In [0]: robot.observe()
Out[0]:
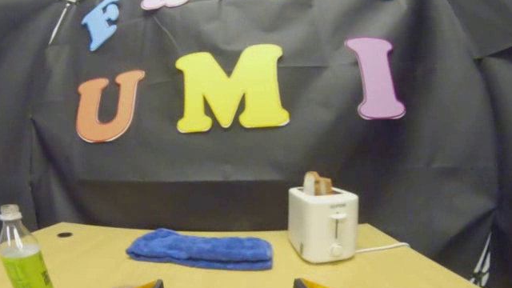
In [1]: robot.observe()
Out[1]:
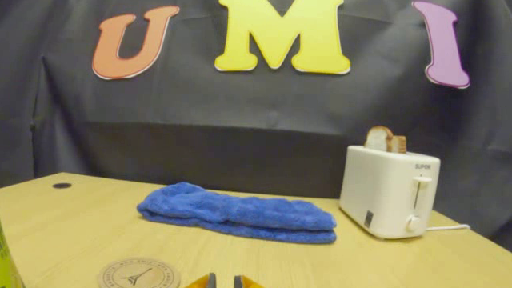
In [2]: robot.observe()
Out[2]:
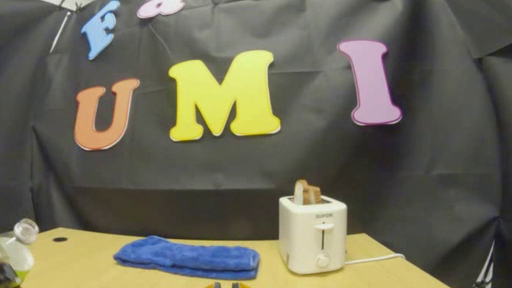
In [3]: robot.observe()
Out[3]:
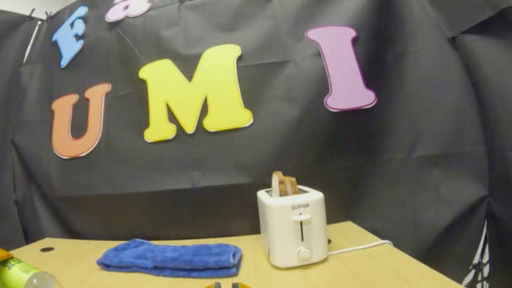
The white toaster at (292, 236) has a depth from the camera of forty-five centimetres.
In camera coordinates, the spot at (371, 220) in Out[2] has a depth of sixty-seven centimetres.
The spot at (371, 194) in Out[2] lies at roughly sixty-six centimetres from the camera.
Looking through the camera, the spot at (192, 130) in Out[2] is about seventy-eight centimetres away.
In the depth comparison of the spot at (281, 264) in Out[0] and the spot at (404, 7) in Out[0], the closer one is the spot at (281, 264) in Out[0].
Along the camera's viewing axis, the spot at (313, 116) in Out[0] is seventy-three centimetres out.
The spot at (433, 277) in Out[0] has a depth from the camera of thirty-two centimetres.
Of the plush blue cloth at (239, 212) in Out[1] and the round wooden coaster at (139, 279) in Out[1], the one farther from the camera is the plush blue cloth.
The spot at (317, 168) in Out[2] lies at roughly sixty-nine centimetres from the camera.
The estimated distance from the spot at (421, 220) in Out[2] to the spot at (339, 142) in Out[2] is thirty-six centimetres.
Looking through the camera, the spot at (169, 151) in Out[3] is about seventy-four centimetres away.
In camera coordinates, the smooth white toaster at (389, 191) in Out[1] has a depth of thirty-seven centimetres.
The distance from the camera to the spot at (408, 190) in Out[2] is sixty-three centimetres.
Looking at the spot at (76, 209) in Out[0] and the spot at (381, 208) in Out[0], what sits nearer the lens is the spot at (381, 208) in Out[0].
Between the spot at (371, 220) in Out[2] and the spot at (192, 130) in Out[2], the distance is sixty-two centimetres.
